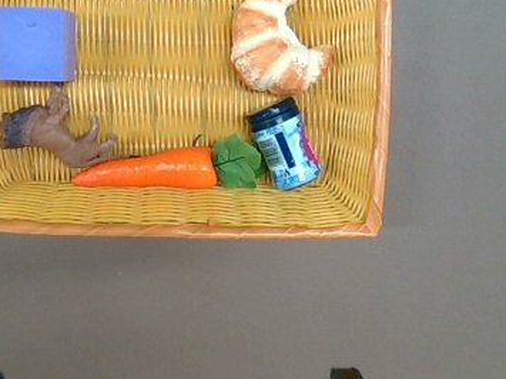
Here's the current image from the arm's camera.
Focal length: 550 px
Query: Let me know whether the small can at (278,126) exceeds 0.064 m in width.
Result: no
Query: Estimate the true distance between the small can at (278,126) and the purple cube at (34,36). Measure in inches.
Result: 8.9 in
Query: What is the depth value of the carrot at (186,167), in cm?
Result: 51.4 cm
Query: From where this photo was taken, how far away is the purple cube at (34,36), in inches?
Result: 18.4 in
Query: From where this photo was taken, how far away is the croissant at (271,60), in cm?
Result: 48.8 cm
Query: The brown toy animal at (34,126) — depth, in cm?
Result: 51.2 cm
